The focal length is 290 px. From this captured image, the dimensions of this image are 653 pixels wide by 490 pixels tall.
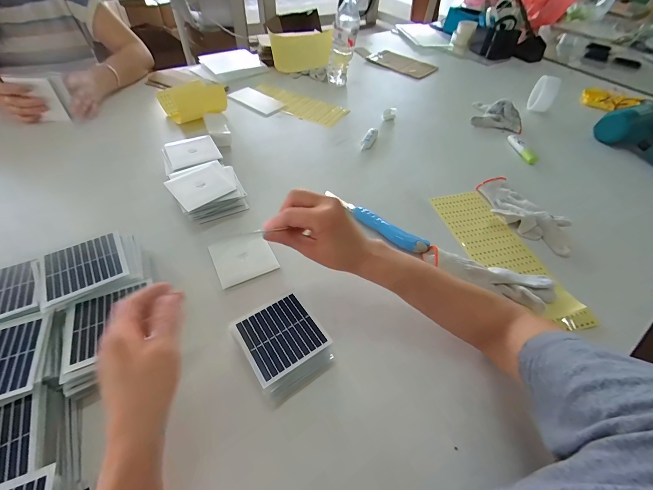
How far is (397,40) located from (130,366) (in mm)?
1538

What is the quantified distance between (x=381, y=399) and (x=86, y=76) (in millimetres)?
947

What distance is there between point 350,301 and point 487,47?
1.25 m

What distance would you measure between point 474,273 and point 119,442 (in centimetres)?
44.2

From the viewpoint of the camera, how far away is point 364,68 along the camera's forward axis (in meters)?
1.08

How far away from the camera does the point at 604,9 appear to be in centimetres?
164.6

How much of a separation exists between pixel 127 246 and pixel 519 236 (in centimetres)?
62.4

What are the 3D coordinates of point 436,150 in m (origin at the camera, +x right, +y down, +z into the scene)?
(0.350, -0.300, 0.921)

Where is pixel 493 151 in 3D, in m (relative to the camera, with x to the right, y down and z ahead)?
(0.436, -0.244, 0.758)

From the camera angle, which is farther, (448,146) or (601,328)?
(448,146)

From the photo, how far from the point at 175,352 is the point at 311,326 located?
14.7cm

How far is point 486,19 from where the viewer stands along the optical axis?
1113 mm

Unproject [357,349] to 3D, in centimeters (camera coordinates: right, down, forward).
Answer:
(4.1, 13.9, 38.5)

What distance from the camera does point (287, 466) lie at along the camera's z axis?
0.34m

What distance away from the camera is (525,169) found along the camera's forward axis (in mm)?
693

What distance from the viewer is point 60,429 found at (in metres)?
0.29

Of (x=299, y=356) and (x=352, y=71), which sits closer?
(x=299, y=356)

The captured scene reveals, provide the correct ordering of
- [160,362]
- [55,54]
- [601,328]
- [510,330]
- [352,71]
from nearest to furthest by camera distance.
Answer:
1. [160,362]
2. [510,330]
3. [601,328]
4. [55,54]
5. [352,71]

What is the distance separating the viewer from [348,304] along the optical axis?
39.6 centimetres

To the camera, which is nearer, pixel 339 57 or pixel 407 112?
pixel 339 57

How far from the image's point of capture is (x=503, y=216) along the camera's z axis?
526 millimetres

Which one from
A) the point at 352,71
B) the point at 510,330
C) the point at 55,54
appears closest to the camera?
the point at 510,330

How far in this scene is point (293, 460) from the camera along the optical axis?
33.9cm
